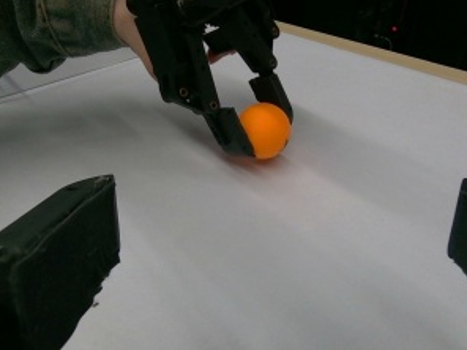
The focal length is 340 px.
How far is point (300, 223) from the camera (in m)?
0.217
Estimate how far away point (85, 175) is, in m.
0.258
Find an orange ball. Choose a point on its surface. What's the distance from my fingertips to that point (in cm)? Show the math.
Where the fingertips would meet: pixel (275, 180), depth ≈ 11.2 cm
Orange ball: pixel (264, 119), depth ≈ 23.5 cm
Ahead = object depth − fingertip depth = 23.5 − 11.2 = 12.3 cm
Right of the fingertips ≈ 0.2 cm
Down from the fingertips ≈ -3.5 cm
Distance = √(ahead² + right² + down²) = √(12.3² + 0.2² + (-3.5)²) = 12.8 cm
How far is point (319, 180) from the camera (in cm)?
25.0
